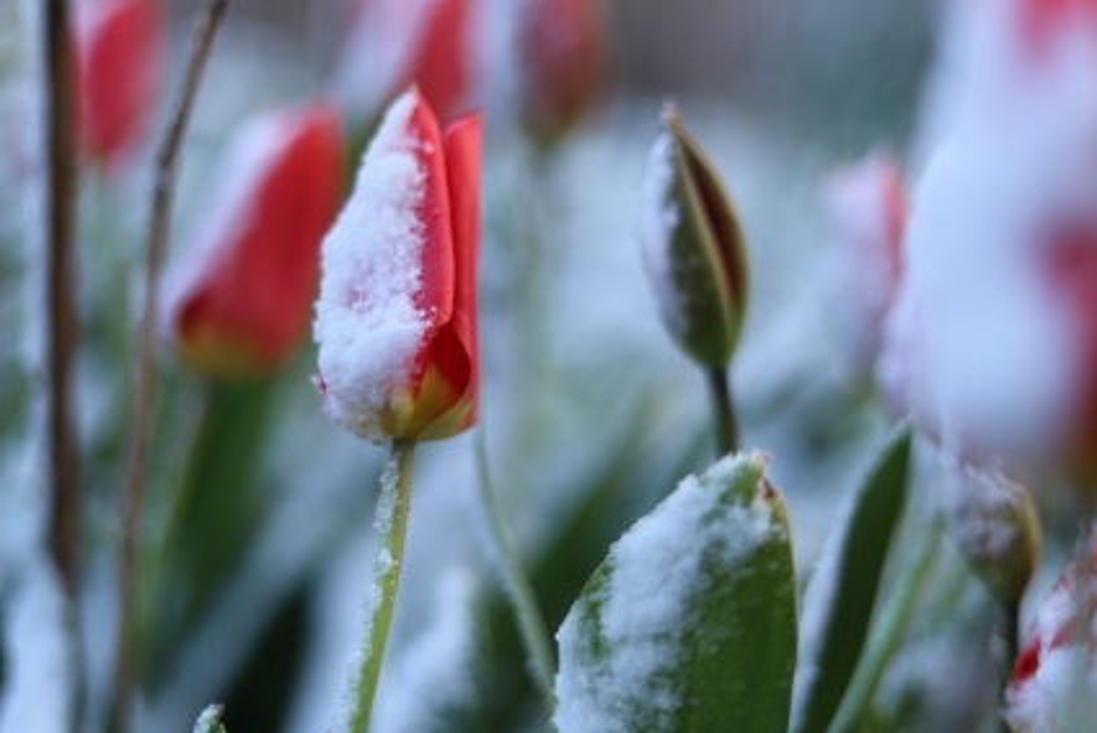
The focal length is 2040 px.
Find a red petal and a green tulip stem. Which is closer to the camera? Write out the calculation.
Red petal: pixel (267, 255), depth ≈ 39.2 cm
Green tulip stem: pixel (518, 586), depth ≈ 30.5 cm
Depths: 30.5 < 39.2
Closer: green tulip stem
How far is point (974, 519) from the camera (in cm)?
27.2
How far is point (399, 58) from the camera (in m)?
0.515
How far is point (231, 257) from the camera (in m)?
0.385
